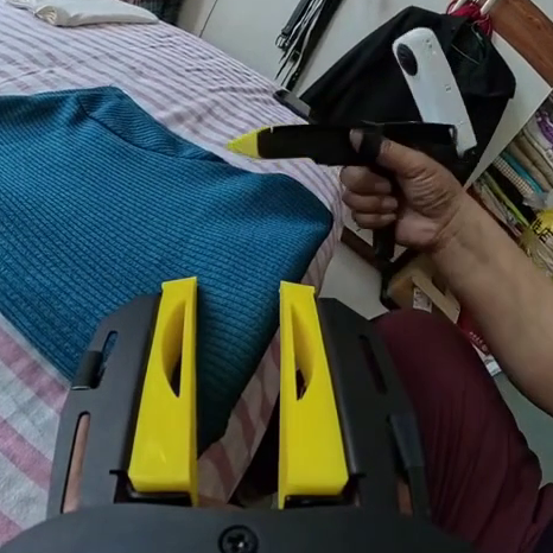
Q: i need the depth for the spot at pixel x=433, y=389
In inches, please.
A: About 14 inches.
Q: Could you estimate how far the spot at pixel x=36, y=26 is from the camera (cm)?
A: Looks like 49 centimetres.
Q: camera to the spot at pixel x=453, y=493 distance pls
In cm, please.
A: That's 32 centimetres.
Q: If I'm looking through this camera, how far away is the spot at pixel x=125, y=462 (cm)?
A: 6 centimetres from the camera.
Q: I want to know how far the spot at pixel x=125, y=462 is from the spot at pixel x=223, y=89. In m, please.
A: Just about 0.72 metres.
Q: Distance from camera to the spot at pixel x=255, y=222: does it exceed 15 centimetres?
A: yep
